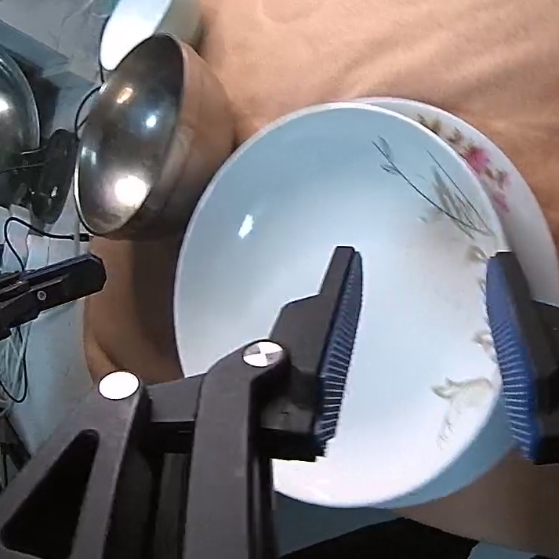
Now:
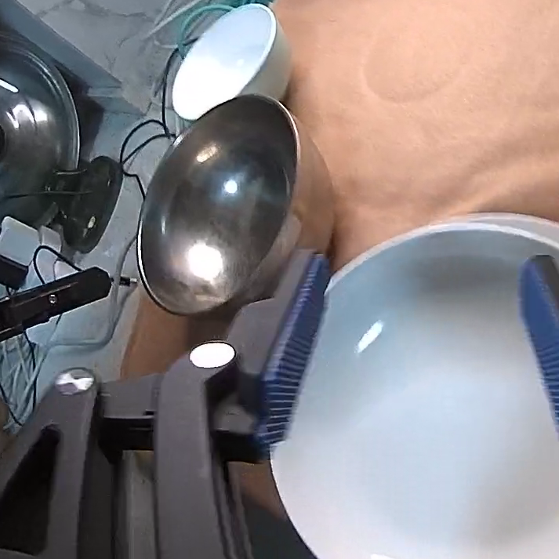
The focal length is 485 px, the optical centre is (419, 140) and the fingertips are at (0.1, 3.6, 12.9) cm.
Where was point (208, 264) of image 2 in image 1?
[136, 193]
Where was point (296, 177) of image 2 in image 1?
[184, 93]
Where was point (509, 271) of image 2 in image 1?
[359, 147]
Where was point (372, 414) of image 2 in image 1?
[261, 301]
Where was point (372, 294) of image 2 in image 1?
[247, 186]
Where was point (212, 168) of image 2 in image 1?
[132, 108]
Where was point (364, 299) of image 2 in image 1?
[241, 191]
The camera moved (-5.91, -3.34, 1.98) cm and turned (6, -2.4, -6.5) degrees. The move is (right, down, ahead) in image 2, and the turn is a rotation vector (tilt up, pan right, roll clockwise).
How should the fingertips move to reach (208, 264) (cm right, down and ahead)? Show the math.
Match in image 1: (136, 193)
Lens distortion: too large to triangulate
Depth ≈ 28.7 cm
Right of the camera ≈ -13.7 cm
Down from the camera ≈ 8.1 cm
Offset = (right, down, depth) - fingertips = (-13.7, 8.1, 28.7) - (0.1, 3.6, 12.9) = (-13.8, 4.5, 15.8) cm
Would closing now pinch that exact spot? no
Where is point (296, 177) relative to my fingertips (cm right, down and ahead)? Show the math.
Match in image 1: (184, 93)
Lens distortion: too large to triangulate
Depth ≈ 24.0 cm
Right of the camera = (x - centre x) * depth / focal length = (296 - 419) * 24.0 / 485 = -6.1 cm
Down from the camera = (y - centre y) * depth / focal length = (177 - 140) * 24.0 / 485 = 1.8 cm
Offset = (right, down, depth) - fingertips = (-6.1, 1.8, 24.0) - (0.1, 3.6, 12.9) = (-6.2, -1.8, 11.1) cm
Would closing now pinch that exact spot? no
